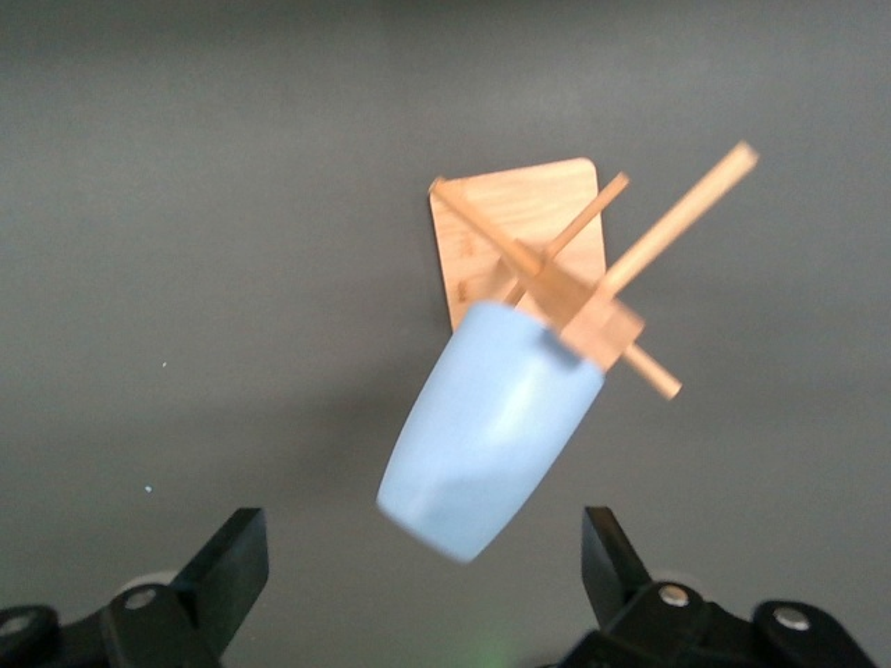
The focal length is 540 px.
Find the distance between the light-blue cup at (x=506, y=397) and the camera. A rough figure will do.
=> Roughly 23 cm.
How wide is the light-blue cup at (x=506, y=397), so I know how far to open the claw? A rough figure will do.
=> Something like 7 cm.
